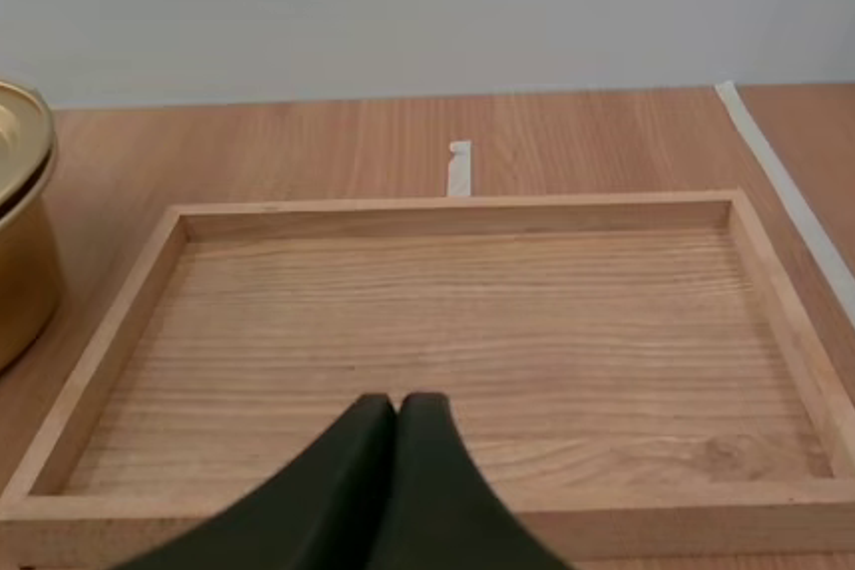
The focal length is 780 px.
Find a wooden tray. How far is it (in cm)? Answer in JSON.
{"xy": [622, 345], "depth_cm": 29.1}
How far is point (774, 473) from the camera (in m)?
0.243
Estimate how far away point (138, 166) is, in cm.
42.4
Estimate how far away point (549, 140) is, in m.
0.431
